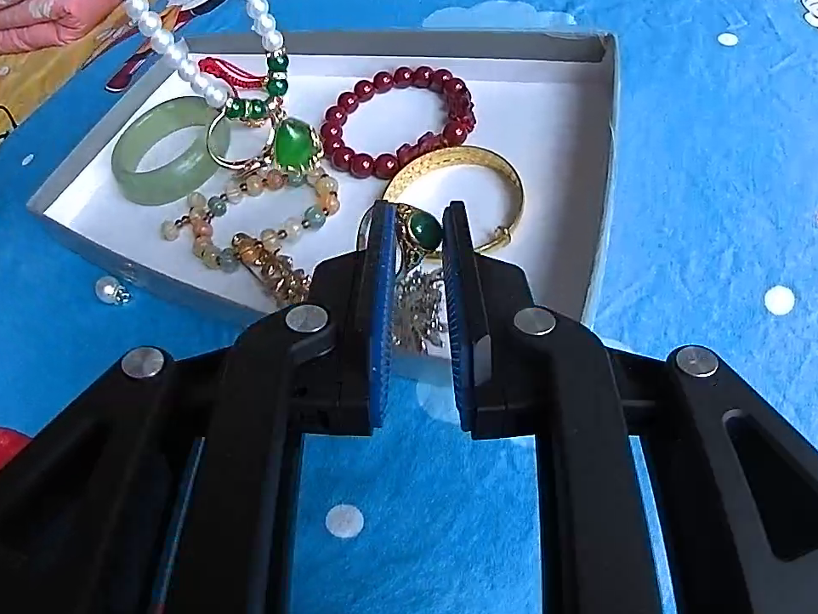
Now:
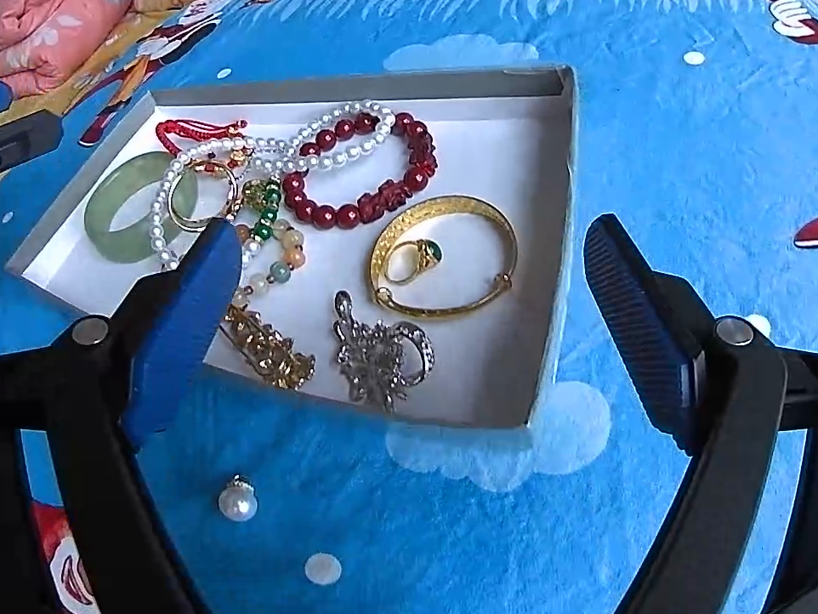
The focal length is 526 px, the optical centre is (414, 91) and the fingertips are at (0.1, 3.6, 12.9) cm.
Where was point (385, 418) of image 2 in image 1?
[417, 366]
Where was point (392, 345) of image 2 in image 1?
[430, 292]
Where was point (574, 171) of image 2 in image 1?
[615, 131]
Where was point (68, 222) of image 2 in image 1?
[94, 163]
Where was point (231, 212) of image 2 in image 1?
[268, 156]
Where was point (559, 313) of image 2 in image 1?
[599, 266]
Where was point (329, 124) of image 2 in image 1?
[368, 76]
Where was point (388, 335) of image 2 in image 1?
[426, 282]
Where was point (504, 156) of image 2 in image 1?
[543, 114]
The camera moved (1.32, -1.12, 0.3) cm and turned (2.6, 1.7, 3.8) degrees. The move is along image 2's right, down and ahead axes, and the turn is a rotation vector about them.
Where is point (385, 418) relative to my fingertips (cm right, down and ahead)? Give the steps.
Match in image 1: (417, 366)
Lens distortion: too large to triangulate
Depth by eye ≈ 13.5 cm
Right of the camera ≈ -0.9 cm
Down from the camera ≈ 9.8 cm
From the fingertips = (right, down, depth) - fingertips = (-0.9, 9.8, 13.5) - (0.1, 3.6, 12.9) = (-1.0, 6.2, 0.6) cm
Would the fingertips close on that exact spot? no
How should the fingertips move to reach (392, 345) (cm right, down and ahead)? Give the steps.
Match in image 1: (430, 292)
Lens distortion: too large to triangulate
Depth by eye ≈ 16.7 cm
Right of the camera ≈ -0.8 cm
Down from the camera ≈ 8.8 cm
From the fingertips = (right, down, depth) - fingertips = (-0.8, 8.8, 16.7) - (0.1, 3.6, 12.9) = (-0.9, 5.2, 3.8) cm
Would the fingertips close on that exact spot? no
